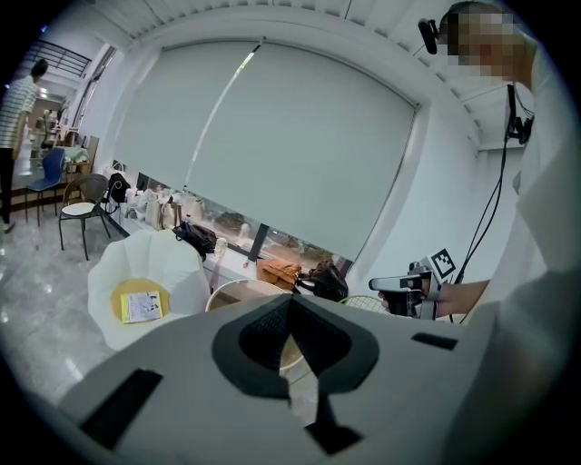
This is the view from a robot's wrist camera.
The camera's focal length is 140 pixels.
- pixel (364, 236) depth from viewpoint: 114.9 centimeters
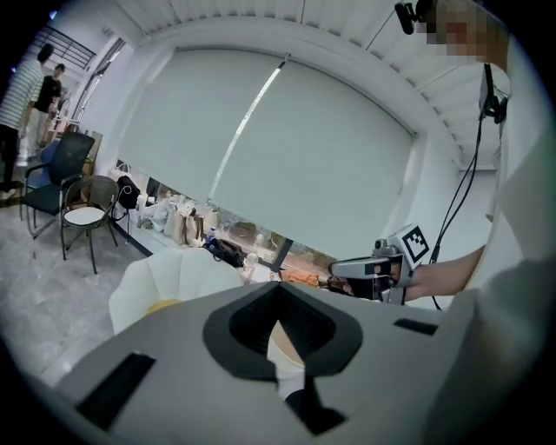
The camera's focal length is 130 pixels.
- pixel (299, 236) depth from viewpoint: 118.1 centimeters
